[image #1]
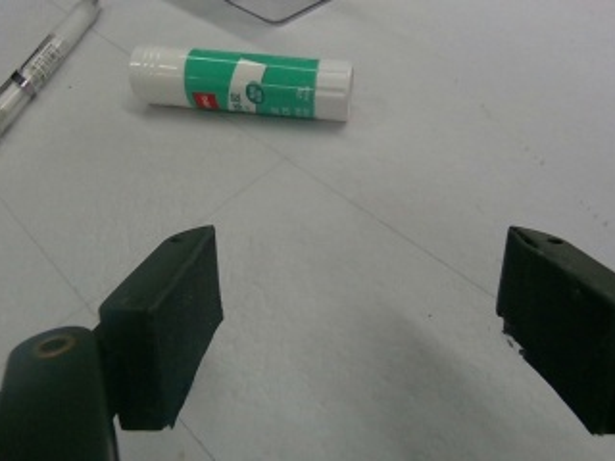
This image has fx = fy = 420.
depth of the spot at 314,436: 115mm
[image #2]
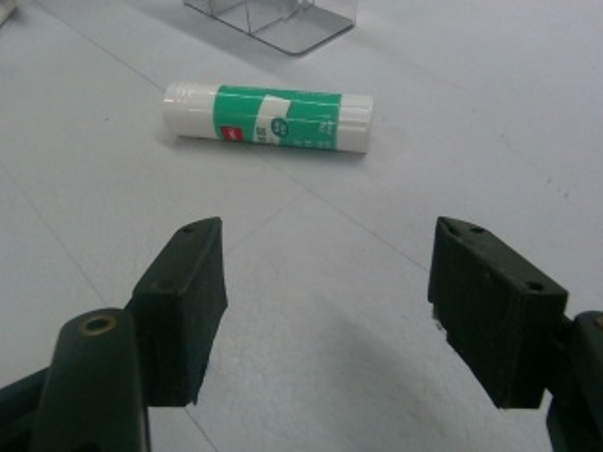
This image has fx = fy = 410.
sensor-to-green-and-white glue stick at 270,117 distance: 181mm
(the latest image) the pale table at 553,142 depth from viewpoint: 194mm
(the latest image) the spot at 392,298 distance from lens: 148mm
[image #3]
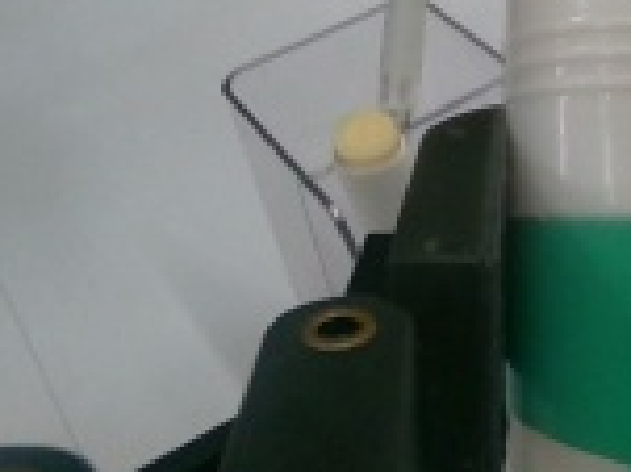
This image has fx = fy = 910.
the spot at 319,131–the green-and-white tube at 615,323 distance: 170mm
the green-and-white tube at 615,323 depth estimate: 85mm
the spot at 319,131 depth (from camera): 248mm
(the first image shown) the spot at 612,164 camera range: 172mm
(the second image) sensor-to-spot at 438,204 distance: 173mm
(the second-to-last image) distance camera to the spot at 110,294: 153mm
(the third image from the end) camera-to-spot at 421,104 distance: 196mm
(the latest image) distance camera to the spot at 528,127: 92mm
